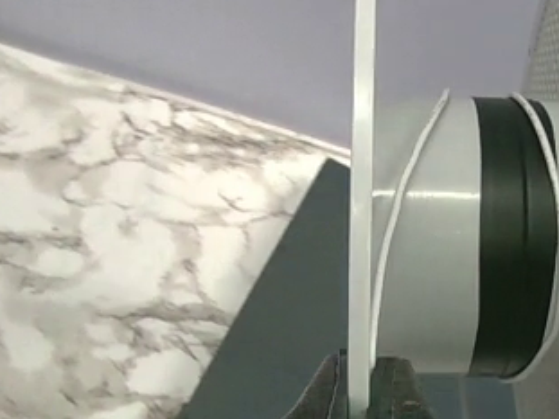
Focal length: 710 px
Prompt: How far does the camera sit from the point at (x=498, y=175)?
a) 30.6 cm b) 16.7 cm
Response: b

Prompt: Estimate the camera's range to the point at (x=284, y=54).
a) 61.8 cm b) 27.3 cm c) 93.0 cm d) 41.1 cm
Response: a

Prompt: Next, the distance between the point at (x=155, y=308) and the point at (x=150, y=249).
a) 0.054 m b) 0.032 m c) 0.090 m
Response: a

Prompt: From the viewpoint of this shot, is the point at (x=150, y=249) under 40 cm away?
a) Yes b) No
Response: b

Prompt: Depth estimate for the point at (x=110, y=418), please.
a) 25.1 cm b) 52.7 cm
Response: b

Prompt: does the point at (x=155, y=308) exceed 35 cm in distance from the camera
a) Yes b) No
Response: a

